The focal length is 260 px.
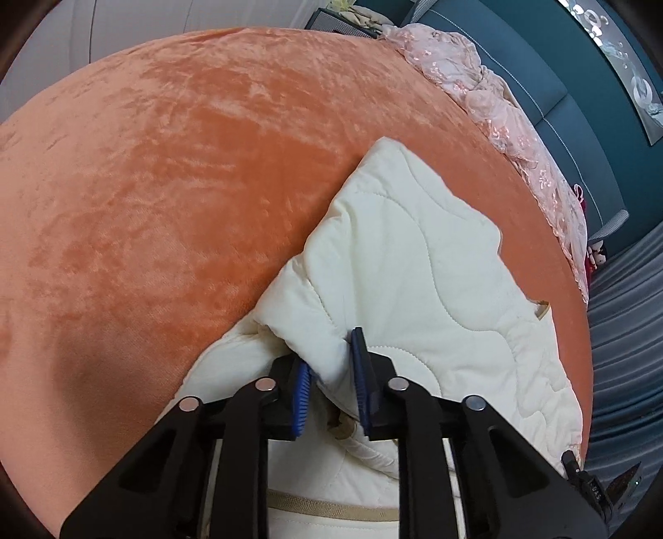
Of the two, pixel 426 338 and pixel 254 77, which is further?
pixel 254 77

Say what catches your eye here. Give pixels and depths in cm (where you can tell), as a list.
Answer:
- orange velvet bed cover [166, 174]: 14.1 cm
- striped curtain [622, 332]

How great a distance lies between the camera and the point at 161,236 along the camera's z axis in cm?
12.6

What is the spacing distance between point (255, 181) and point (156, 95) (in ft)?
0.495

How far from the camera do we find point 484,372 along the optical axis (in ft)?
0.530

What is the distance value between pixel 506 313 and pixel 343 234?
192 millimetres

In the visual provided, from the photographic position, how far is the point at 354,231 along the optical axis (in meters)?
0.154

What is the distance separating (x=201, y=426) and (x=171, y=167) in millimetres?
165

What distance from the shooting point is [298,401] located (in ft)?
0.238

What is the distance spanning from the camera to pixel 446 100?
740 mm

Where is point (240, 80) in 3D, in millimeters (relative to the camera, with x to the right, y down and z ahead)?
(-104, -211, 218)

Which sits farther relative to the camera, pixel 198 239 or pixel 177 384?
pixel 198 239

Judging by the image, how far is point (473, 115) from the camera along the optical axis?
31.26 inches

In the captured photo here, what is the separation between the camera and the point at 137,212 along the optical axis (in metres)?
0.122

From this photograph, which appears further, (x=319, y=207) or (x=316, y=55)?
(x=316, y=55)

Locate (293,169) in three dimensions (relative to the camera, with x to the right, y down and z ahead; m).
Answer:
(-0.032, -0.080, 0.199)

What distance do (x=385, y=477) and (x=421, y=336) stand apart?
0.093 metres

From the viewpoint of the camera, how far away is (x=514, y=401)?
0.552 ft
